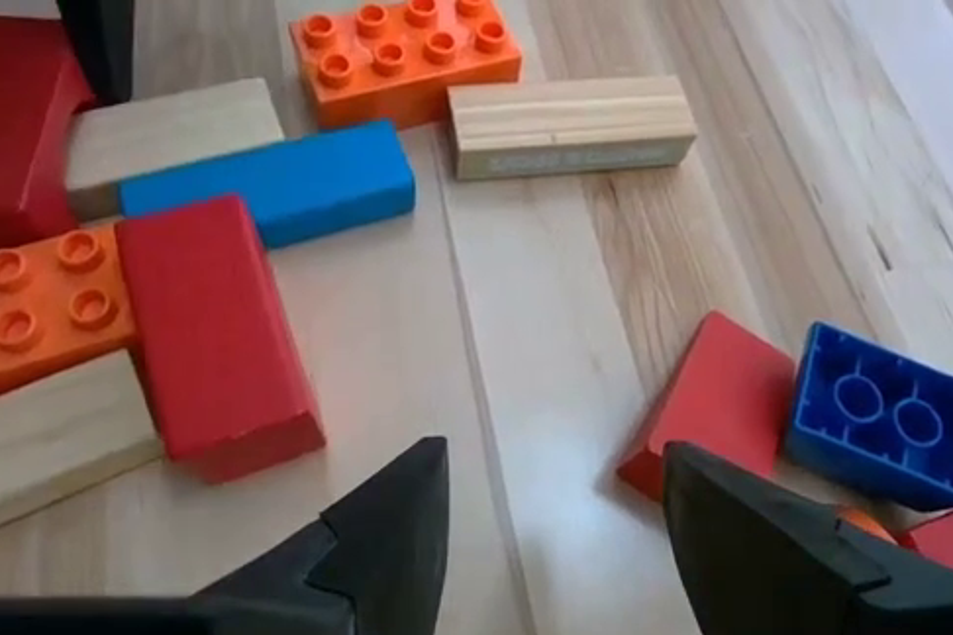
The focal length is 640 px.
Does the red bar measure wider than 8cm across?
nope

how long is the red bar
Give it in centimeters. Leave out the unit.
6.4

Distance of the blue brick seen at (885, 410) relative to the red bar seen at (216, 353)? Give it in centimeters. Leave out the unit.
16.2

